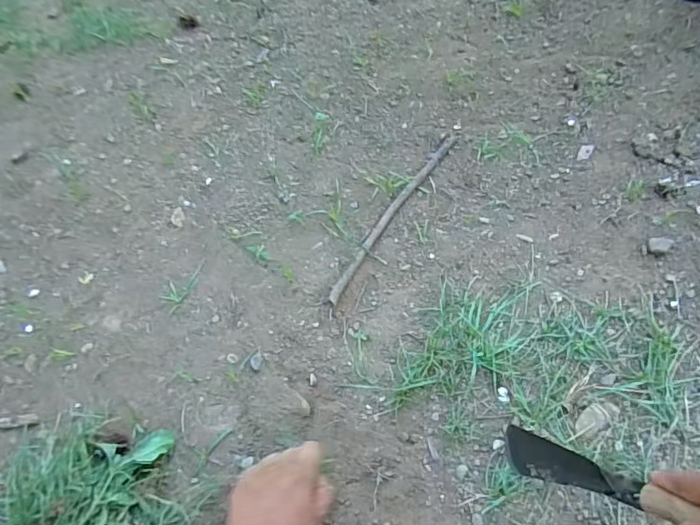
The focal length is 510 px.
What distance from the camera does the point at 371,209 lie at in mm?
695

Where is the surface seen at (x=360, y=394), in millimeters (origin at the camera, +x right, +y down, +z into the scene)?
(14, 149, 575)

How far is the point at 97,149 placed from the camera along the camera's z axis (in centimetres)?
82.1

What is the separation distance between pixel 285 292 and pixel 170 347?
15.0 centimetres

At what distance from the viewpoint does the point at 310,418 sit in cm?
57.6

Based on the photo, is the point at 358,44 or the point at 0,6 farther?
the point at 0,6

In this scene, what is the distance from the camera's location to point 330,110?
809 millimetres

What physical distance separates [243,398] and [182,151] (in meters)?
0.387

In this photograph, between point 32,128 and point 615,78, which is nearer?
point 615,78

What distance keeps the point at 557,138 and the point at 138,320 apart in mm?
613

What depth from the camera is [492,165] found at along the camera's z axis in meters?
0.707

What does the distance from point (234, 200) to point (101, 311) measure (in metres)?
0.215

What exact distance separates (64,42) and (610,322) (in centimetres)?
98.4

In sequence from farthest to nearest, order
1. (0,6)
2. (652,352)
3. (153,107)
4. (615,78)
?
1. (0,6)
2. (153,107)
3. (615,78)
4. (652,352)

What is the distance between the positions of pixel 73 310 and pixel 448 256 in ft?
1.547

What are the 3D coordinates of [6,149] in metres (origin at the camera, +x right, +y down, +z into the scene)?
(-0.510, -0.167, 0.862)

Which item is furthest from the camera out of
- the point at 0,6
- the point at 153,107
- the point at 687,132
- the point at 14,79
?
the point at 0,6

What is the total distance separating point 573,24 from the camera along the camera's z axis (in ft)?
2.690

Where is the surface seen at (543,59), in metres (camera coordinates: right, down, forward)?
(0.307, -0.319, 0.793)

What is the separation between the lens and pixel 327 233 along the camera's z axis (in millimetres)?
685

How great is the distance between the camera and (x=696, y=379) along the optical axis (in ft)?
1.652

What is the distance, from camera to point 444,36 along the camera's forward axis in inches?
33.81

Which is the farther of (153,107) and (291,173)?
(153,107)
